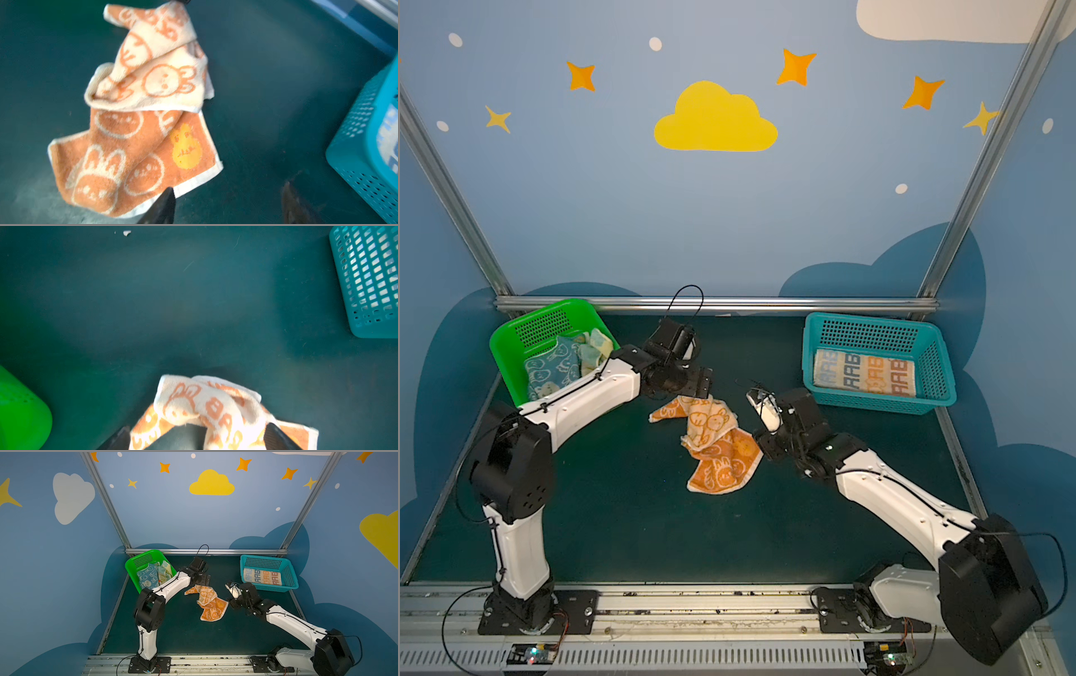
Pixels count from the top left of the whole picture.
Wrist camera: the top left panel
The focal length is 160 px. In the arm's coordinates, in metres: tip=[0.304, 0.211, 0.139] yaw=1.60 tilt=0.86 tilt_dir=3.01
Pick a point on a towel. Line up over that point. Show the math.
Towel: at (142, 121)
Spot straight below the gripper: (202, 184)
Gap right in the picture ≈ -0.079 m
Gap up in the picture ≈ 0.069 m
Picture right, in the arm's axes = (cos(yaw), sin(yaw)) = (cos(1.60), sin(1.60)) = (-0.029, 1.000)
Picture up, in the arm's axes = (-sin(yaw), cos(yaw)) = (-1.000, -0.029)
Move = gap right × picture right + gap up × picture up = -0.079 × (-0.029, 1.000) + 0.069 × (-1.000, -0.029) = (-0.067, -0.081) m
Target = tip + move = (0.304, 0.211) + (-0.067, -0.081) = (0.237, 0.130) m
Distance to move = √((-0.067)² + (-0.081)²) = 0.105 m
Lined up already (within 0.02 m)? 0.105 ≥ 0.02, so no
